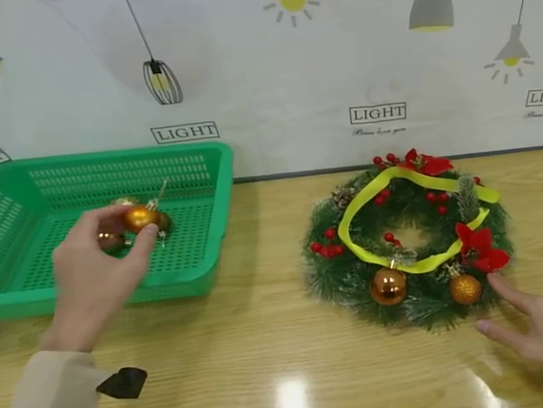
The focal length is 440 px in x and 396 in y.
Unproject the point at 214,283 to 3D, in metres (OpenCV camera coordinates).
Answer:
(-0.074, 0.120, 0.642)

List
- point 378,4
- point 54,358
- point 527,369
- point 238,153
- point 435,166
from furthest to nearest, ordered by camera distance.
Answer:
1. point 238,153
2. point 435,166
3. point 378,4
4. point 527,369
5. point 54,358

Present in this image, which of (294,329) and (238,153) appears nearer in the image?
(294,329)

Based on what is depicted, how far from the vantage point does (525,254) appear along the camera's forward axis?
1.809ft

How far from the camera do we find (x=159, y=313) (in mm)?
634

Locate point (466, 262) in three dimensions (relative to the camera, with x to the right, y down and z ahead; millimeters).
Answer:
(238, 81, 503)

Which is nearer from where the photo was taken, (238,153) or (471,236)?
(471,236)

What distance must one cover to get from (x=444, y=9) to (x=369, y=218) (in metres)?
0.340

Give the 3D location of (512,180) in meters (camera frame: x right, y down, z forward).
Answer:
(0.388, -0.041, 0.644)

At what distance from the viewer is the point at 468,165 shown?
69.5cm

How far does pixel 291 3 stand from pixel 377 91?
0.186m

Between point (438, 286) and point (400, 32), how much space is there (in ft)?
1.276

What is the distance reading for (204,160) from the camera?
0.715 meters

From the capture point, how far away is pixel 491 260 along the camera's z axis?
50.1 cm

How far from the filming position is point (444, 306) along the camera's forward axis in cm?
50.6

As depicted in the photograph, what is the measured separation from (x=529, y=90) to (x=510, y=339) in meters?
0.448

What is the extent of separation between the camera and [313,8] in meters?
0.561

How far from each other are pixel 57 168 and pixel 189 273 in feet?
1.119

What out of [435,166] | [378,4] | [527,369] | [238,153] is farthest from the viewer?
[238,153]

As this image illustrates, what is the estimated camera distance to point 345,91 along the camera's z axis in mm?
648

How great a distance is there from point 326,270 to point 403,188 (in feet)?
0.651

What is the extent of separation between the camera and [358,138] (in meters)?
0.702

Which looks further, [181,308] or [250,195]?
[250,195]
